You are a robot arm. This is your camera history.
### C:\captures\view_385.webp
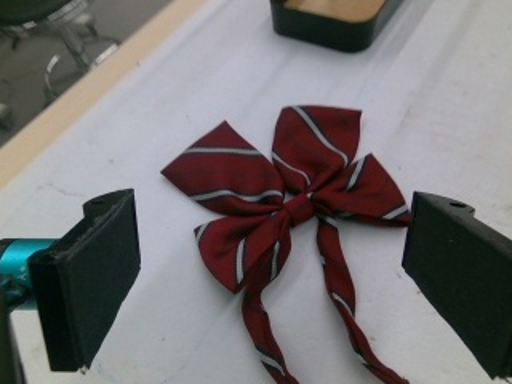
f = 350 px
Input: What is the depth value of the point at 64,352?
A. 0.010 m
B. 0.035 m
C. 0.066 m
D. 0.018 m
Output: C.
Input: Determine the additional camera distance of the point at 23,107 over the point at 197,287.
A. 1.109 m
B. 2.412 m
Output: A.
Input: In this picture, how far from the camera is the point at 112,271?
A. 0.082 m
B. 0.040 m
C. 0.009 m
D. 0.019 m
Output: A.
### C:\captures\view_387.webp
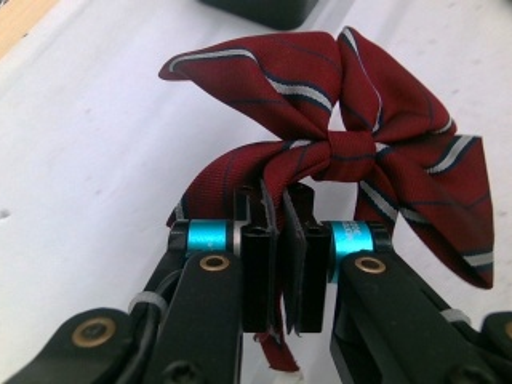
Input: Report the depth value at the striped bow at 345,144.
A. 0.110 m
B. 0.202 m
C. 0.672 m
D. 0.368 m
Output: A.
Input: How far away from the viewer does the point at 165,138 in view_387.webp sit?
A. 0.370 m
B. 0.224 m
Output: B.
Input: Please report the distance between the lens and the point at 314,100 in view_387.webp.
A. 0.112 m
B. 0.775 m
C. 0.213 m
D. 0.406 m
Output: A.
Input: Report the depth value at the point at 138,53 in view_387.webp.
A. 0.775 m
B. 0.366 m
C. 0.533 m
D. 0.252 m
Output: D.
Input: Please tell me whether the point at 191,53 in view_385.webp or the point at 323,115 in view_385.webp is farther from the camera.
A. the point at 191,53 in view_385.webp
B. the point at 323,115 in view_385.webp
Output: A.
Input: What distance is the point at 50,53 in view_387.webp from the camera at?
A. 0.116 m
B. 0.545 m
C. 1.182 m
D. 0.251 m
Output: D.
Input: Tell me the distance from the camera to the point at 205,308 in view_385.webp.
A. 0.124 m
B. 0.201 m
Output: B.
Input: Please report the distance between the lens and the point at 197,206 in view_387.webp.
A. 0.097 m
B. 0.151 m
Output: A.
